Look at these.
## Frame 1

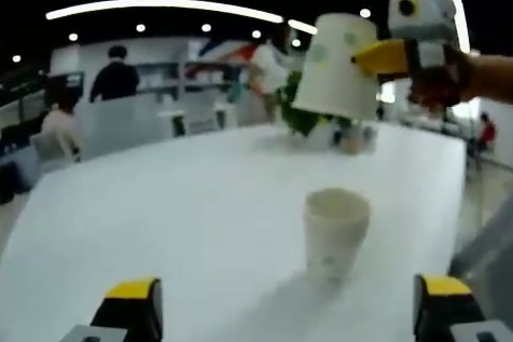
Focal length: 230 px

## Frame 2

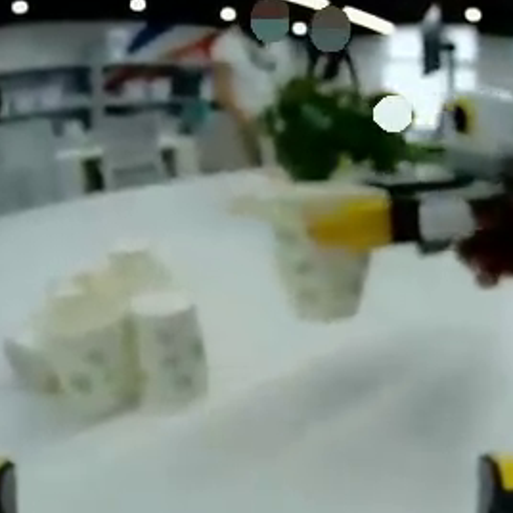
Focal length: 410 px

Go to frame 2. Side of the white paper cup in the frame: left.
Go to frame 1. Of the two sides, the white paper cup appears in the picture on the right.
